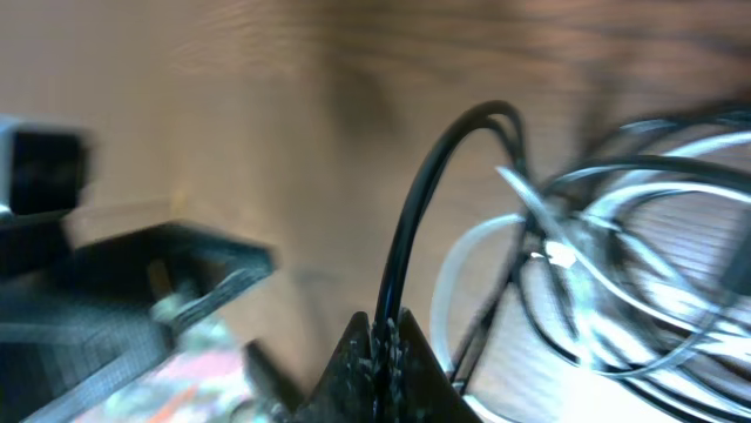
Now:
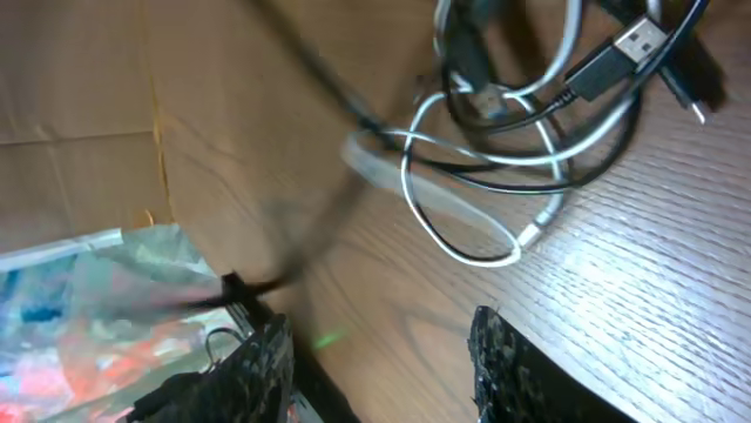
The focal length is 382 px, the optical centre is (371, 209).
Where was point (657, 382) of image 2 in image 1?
out of view
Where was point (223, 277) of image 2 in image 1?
[246, 348]
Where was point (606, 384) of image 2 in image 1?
out of view
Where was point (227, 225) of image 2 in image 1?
[251, 291]
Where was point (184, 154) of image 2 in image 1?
[208, 221]
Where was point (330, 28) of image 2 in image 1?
[360, 109]
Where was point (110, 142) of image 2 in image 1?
[136, 211]
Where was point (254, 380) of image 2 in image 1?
on the gripper
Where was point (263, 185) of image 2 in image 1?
[291, 253]
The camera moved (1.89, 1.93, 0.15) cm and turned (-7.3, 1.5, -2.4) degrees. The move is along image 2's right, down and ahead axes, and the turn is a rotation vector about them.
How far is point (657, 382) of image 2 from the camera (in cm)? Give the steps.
In image 1: out of view, so can't triangulate
Depth ~ 16.7 cm
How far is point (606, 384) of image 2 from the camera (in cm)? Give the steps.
In image 1: out of view, so can't triangulate
Depth ~ 18.5 cm
